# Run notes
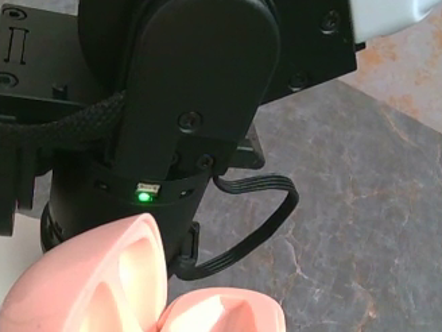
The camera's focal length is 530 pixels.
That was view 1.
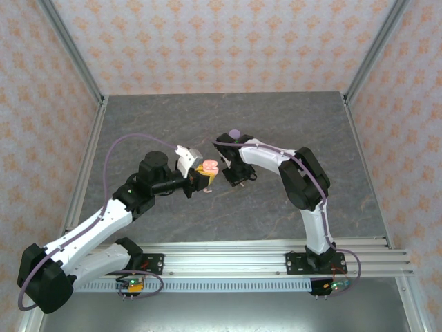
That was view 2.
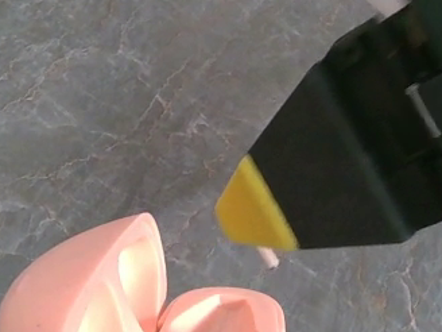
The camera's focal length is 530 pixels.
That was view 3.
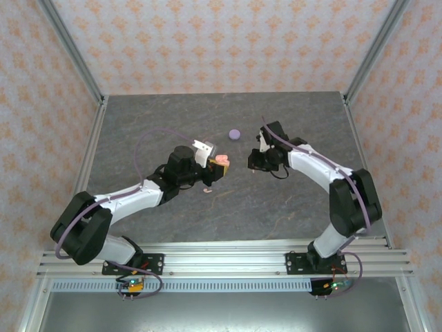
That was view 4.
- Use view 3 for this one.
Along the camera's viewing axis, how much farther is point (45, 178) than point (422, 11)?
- 0.140 meters
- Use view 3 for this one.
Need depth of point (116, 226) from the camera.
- 0.082 meters
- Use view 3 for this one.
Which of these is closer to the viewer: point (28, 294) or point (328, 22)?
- Point (28, 294)
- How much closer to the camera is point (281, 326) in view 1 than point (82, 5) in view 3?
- 0.302 meters
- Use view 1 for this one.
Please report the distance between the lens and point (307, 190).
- 0.510 meters
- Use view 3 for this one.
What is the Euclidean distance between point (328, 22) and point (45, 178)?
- 0.362 meters
